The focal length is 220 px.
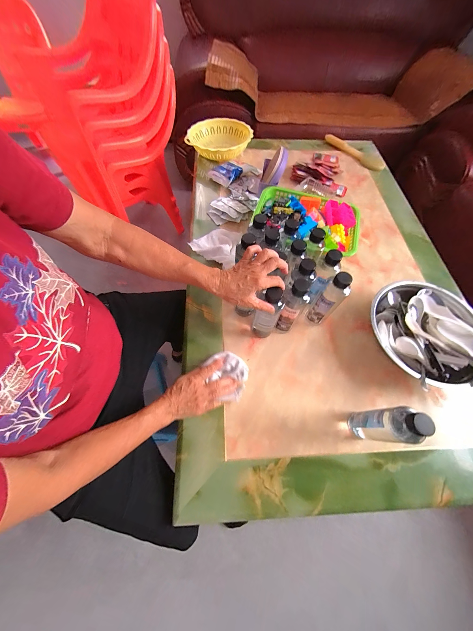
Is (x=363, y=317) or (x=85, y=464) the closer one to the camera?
(x=85, y=464)

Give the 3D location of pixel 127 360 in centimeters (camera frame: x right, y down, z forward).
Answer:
(-23.7, 9.9, 48.8)

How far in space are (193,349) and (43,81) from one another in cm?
130.2

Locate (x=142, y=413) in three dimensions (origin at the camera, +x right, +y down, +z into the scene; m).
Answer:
(-0.163, 0.170, 0.390)

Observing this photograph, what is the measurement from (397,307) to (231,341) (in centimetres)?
41.9

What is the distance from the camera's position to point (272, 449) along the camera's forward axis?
45.3 centimetres

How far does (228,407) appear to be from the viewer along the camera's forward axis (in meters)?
0.490

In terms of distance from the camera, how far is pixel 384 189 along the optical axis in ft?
2.803

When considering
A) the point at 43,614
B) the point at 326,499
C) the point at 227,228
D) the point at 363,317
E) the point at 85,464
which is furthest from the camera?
the point at 43,614

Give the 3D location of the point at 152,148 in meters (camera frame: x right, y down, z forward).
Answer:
(-0.358, -0.715, 0.960)

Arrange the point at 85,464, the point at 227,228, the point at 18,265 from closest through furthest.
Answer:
1. the point at 18,265
2. the point at 85,464
3. the point at 227,228

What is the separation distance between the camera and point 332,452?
45.4 cm

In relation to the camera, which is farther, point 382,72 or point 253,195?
point 382,72

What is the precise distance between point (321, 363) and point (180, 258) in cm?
39.7

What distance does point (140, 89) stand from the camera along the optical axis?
0.883 m

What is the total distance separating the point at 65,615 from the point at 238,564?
2.647ft

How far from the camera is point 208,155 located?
33.58 inches

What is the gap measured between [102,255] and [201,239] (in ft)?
1.324

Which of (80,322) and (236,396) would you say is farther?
(236,396)

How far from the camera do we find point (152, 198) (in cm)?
113.5

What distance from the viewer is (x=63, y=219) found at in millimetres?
268

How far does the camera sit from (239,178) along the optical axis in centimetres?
84.1

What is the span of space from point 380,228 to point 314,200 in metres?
0.265
